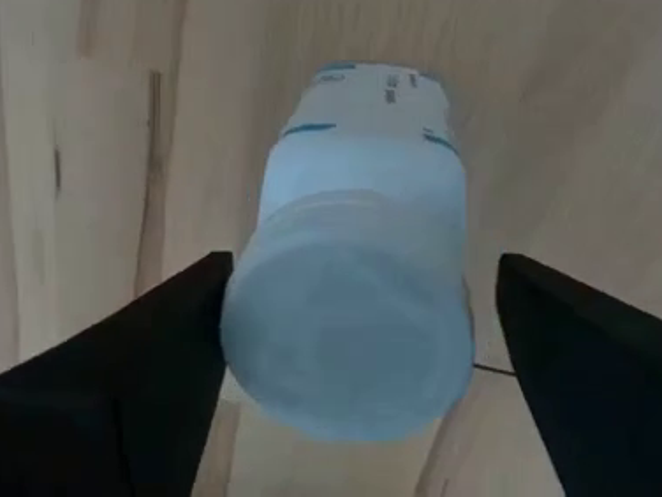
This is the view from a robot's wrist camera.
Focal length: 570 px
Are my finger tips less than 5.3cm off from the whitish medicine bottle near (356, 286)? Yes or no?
yes
